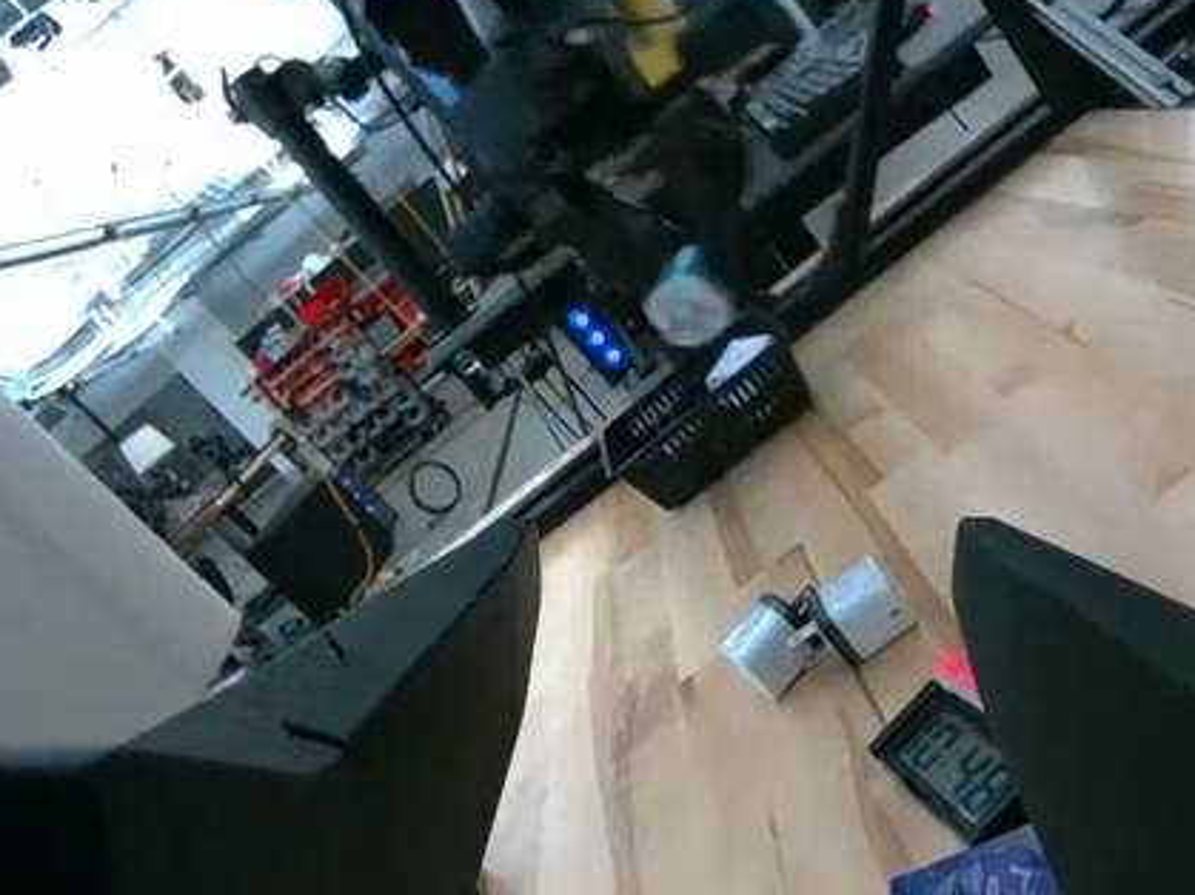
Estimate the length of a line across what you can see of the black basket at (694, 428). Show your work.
Actual span ≈ 13.9 cm
Edges: (627, 479), (791, 350)
Span in pixels = √((791 - 627)² + (479 - 350)²) = 209 px
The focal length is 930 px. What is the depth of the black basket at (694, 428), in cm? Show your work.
Depth = focal length · actual span / span in pixels = 930 · 13.9 / 209 = 61.9 cm
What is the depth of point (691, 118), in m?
0.400
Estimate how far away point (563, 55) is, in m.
0.379
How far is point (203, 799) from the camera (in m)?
0.043
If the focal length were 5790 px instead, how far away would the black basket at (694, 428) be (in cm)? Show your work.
Depth = focal length · actual span / span in pixels = 5790 · 13.9 / 209 = 385.1 cm
